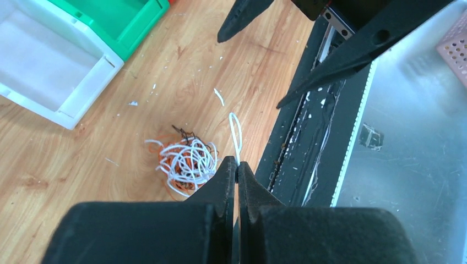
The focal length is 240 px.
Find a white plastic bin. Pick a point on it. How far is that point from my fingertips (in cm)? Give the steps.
Where the fingertips would meet: pixel (236, 164), depth ≈ 14.9 cm
White plastic bin: pixel (60, 65), depth ≈ 34.5 cm
Forward = object depth − fingertip depth = 34.5 − 14.9 = 19.6 cm
Right of the fingertips ≈ -25.9 cm
Down from the fingertips ≈ -12.0 cm
Total distance = √(forward² + right² + down²) = √(19.6² + (-25.9)² + (-12.0)²) = 34.6 cm
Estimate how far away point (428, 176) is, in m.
0.51
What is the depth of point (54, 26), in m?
0.32
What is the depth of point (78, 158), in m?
0.34
